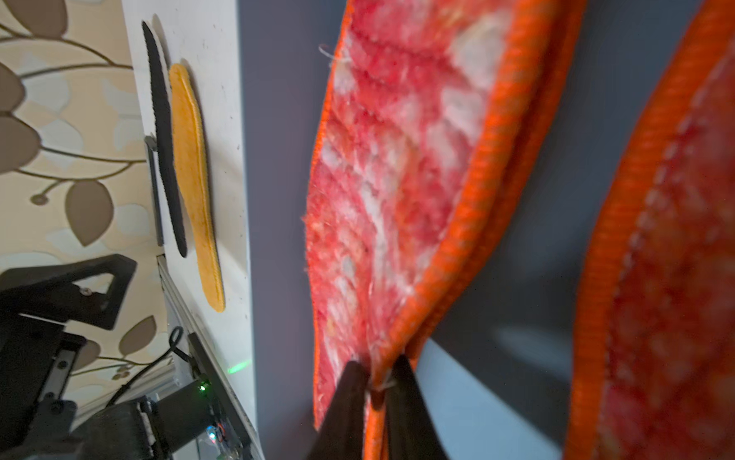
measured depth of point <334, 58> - 4 inches.
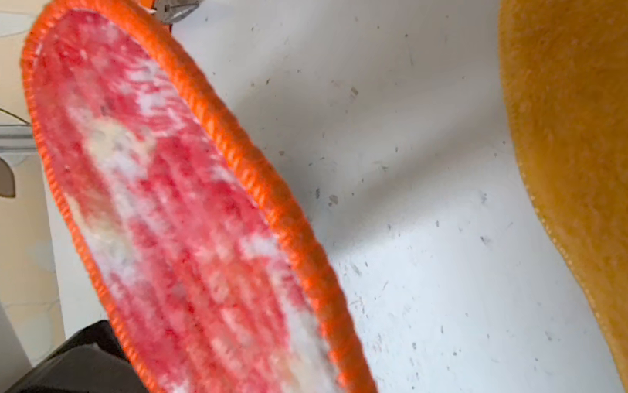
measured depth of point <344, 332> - 4 inches.
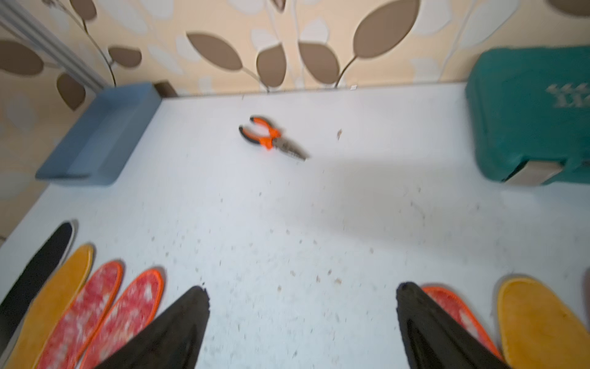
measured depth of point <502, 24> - 12 inches.
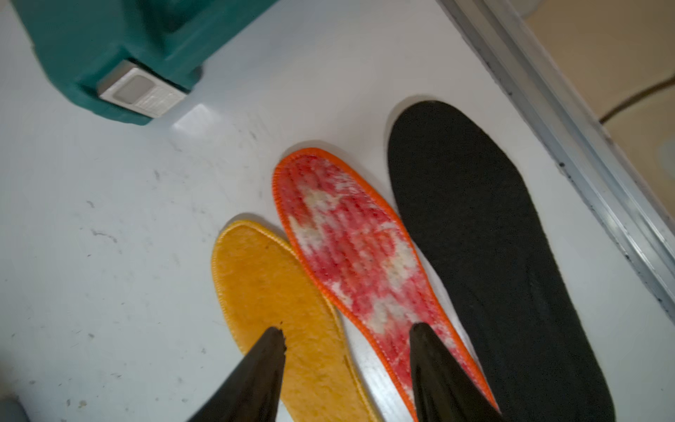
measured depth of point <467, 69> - 7 inches.
